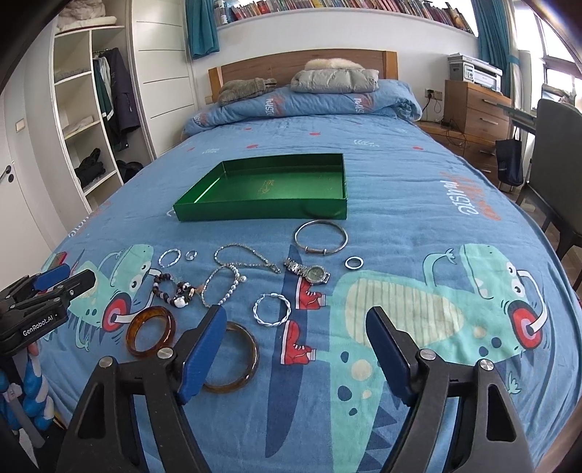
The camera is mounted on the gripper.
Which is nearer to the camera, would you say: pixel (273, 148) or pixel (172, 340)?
pixel (172, 340)
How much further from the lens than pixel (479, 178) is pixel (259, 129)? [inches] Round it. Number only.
21
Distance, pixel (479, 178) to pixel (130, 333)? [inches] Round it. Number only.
32
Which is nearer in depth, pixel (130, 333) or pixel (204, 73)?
pixel (130, 333)
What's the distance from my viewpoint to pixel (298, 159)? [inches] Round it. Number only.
19
